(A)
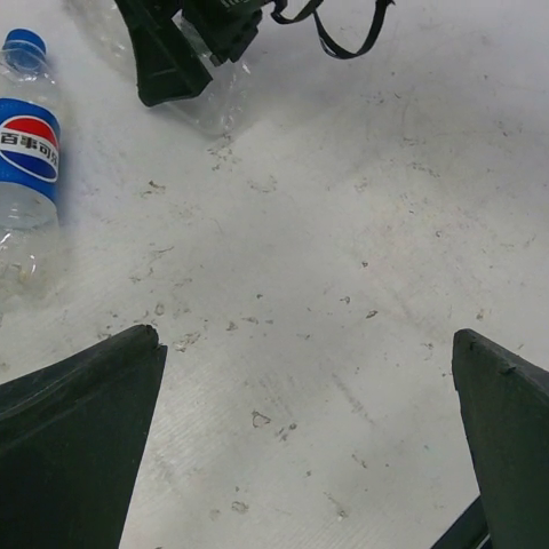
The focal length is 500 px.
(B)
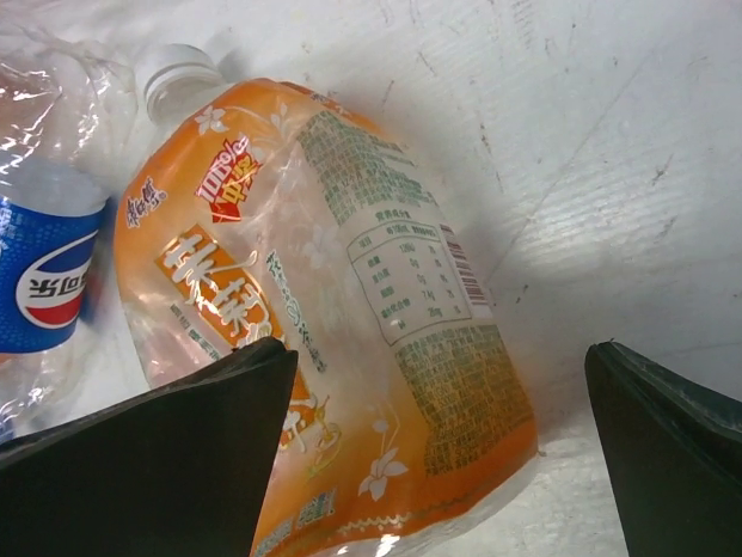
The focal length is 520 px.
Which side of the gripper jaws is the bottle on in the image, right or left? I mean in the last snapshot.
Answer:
Left.
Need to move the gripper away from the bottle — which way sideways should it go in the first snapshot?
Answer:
Right.
